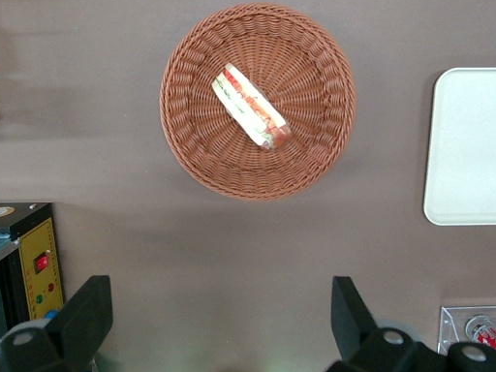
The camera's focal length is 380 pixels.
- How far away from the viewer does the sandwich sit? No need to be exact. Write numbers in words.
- Fifty-two centimetres.
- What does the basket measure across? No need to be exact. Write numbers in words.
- Twenty-nine centimetres.
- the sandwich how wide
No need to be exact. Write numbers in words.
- Five centimetres.
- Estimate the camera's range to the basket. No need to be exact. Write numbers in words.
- Sixty centimetres.
